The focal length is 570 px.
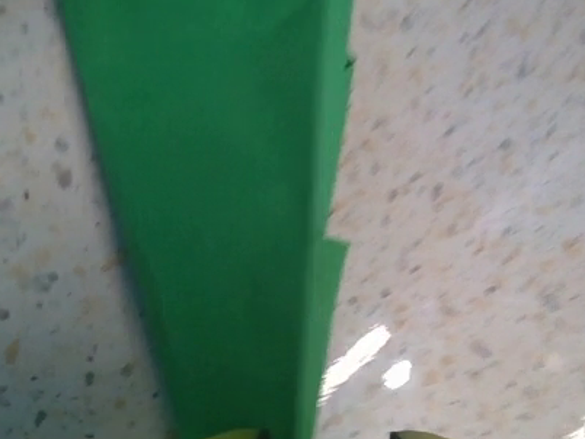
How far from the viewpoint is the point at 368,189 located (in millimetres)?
127

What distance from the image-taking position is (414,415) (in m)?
0.126

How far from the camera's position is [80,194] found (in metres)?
0.103

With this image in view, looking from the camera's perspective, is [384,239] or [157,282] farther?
[384,239]

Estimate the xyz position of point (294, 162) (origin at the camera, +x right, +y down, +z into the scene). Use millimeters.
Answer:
(1, -11, 112)

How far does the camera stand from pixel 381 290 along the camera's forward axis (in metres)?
0.125

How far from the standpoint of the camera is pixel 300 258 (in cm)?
11.1

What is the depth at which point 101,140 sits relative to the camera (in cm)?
10.4

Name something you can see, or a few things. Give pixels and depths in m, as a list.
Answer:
- paper [220,166]: 0.107 m

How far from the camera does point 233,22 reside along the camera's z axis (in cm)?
11.0

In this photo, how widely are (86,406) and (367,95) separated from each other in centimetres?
8.6

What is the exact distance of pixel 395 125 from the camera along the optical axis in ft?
0.429

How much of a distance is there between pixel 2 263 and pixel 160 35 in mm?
49

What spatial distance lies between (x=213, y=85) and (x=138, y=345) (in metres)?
0.050

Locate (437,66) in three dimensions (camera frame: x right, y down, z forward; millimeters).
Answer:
(35, -37, 137)

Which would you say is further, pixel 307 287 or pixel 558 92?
pixel 558 92

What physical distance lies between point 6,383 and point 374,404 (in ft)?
0.238

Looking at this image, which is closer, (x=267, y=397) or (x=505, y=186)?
(x=267, y=397)
